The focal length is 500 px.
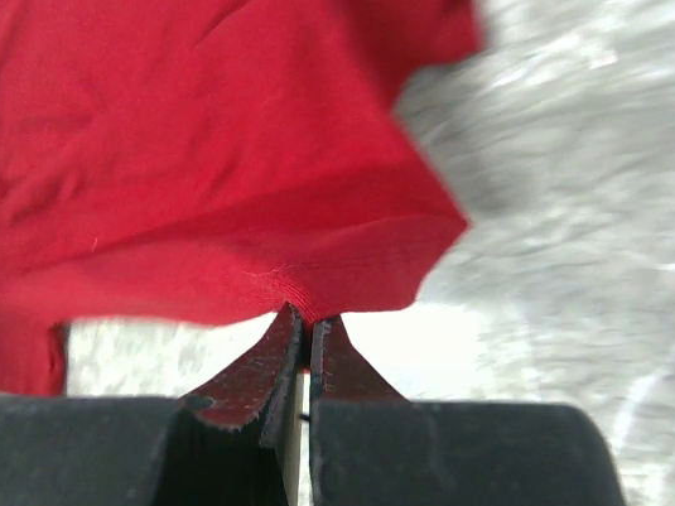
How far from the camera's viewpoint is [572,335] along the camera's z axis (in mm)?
263

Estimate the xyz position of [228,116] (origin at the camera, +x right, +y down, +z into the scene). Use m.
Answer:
(-0.072, -0.090, 0.326)

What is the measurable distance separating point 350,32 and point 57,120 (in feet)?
0.893

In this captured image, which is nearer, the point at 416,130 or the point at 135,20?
the point at 416,130

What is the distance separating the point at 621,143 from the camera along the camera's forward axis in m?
0.243

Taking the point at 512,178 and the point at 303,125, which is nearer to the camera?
the point at 512,178

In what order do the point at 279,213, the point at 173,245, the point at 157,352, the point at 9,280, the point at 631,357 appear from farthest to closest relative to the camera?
1. the point at 9,280
2. the point at 157,352
3. the point at 173,245
4. the point at 279,213
5. the point at 631,357

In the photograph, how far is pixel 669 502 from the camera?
253 millimetres

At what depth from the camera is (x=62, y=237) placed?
1.335 feet

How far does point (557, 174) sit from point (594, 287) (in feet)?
0.201

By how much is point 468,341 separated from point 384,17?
0.188m

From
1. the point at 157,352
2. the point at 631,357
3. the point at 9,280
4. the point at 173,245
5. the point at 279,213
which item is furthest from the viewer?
the point at 9,280

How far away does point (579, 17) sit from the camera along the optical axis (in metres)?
0.244

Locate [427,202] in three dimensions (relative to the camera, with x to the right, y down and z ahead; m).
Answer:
(0.050, -0.028, 0.276)

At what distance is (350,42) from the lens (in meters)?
0.273

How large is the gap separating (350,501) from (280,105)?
0.297 metres

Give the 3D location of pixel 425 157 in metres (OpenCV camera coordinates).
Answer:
(0.051, -0.055, 0.285)

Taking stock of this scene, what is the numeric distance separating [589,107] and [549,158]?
0.030 metres

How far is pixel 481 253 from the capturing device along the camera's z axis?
10.97 inches

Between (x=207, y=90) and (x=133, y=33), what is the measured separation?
8.6 cm

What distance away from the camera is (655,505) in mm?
255

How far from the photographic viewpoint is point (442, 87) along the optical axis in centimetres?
27.7
